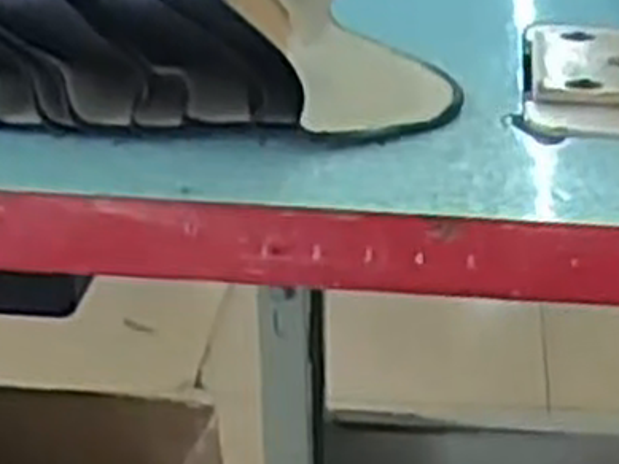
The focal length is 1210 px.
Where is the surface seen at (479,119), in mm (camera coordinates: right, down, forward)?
(96, -64, 681)

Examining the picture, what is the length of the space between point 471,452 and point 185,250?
629 mm

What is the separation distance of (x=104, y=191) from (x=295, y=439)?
0.50m

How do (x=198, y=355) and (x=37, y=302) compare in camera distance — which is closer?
(x=37, y=302)

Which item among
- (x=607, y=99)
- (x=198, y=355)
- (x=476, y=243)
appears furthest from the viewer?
(x=198, y=355)

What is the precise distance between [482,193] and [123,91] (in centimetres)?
19.5

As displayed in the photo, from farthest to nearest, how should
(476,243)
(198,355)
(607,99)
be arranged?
(198,355) → (607,99) → (476,243)

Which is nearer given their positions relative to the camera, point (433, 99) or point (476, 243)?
point (476, 243)

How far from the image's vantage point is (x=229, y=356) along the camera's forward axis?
5.456 feet

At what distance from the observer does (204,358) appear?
166.9 cm

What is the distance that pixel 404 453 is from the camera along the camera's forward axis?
1178 millimetres

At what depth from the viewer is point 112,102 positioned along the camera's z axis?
0.65 metres

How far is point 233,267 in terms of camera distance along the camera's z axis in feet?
1.99

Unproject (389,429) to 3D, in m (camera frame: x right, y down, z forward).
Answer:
(0.076, 0.188, 1.164)

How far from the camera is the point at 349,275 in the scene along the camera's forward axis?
1.968 feet

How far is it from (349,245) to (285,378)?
443mm

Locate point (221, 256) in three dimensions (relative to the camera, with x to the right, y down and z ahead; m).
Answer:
(-0.042, 0.012, 0.606)

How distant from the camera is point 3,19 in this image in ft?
2.10

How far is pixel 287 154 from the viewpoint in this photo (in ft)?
2.12

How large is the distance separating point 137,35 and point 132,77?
27 mm

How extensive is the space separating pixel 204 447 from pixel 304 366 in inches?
8.73

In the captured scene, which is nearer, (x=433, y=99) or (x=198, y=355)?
(x=433, y=99)

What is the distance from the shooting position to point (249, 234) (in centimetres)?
60.2
